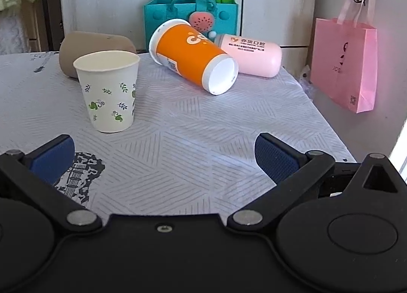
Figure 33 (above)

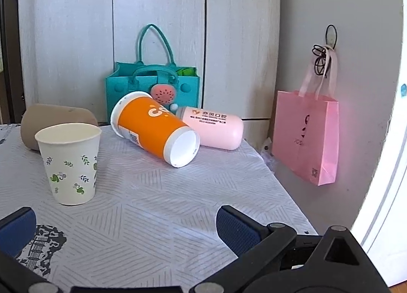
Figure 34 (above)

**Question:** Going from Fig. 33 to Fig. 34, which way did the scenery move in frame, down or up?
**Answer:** down

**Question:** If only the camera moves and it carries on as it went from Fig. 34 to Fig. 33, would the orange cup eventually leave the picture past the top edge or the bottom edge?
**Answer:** the top edge

